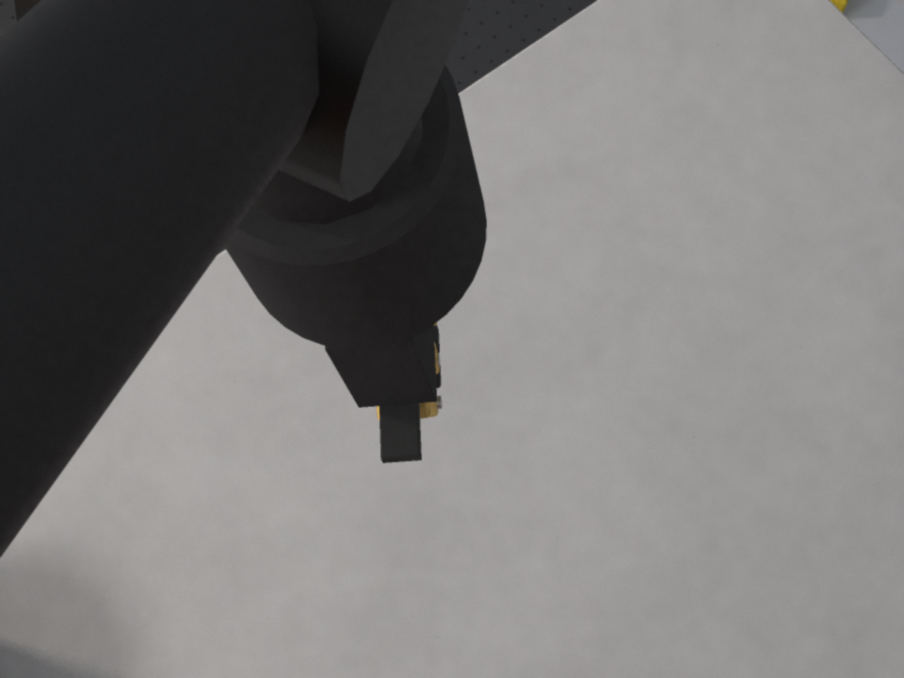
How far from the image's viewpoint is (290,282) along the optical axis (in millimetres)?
424

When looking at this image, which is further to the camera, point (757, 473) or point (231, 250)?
point (757, 473)

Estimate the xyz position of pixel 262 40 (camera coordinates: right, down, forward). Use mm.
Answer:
(-34, -53, 299)

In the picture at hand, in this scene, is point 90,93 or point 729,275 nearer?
point 90,93

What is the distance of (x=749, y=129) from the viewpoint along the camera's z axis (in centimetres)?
87.0

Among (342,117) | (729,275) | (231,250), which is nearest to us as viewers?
(342,117)

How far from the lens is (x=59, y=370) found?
232 millimetres

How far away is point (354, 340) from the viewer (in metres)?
0.464

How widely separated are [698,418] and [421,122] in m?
0.422

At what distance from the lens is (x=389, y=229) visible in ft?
1.339

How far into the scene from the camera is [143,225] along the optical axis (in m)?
0.255

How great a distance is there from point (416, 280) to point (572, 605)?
0.364 meters

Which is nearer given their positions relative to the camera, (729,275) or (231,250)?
(231,250)

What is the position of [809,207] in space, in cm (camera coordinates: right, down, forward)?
(18.1, -6.6, 85.4)

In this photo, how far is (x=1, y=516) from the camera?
0.221 m

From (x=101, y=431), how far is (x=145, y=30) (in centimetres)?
53.7

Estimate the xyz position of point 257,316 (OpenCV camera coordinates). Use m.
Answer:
(-0.094, -0.011, 0.819)

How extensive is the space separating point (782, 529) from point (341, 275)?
425 mm

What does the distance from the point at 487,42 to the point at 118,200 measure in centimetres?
167.5

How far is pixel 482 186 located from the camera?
85.1 centimetres

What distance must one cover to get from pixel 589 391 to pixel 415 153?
1.346ft

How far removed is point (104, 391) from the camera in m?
0.248

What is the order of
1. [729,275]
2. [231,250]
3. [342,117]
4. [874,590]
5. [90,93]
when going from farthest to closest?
[729,275]
[874,590]
[231,250]
[342,117]
[90,93]
